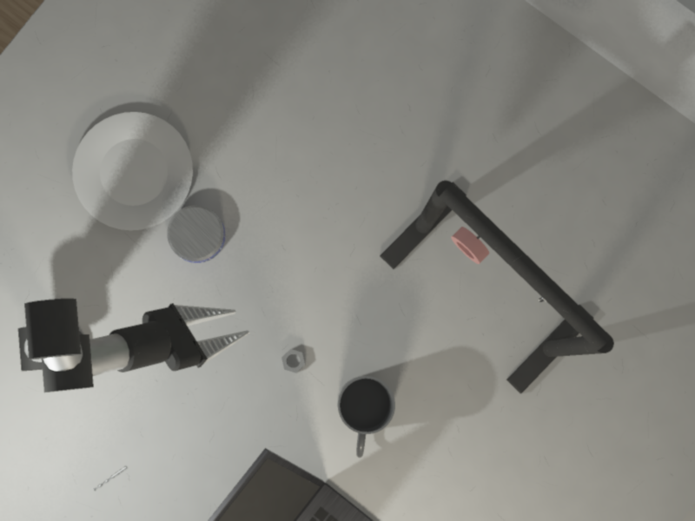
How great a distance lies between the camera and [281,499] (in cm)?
154.6

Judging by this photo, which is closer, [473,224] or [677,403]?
[473,224]

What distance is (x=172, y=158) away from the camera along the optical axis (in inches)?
65.71

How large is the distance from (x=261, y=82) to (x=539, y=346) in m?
0.587

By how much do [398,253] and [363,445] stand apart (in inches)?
11.71

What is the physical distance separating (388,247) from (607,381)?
0.389 meters

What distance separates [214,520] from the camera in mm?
1440

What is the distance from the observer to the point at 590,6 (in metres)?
1.581

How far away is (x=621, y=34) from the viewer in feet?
5.226

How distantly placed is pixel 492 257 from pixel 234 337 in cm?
47.8

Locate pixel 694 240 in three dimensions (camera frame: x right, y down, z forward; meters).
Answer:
(0.533, -0.031, 1.678)

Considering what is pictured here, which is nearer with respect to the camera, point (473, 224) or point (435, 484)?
point (473, 224)

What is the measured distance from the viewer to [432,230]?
1668mm

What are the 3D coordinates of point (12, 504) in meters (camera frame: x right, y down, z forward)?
(-0.497, 0.363, 1.621)

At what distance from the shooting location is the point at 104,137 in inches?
65.70

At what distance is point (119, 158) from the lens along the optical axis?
1673 millimetres
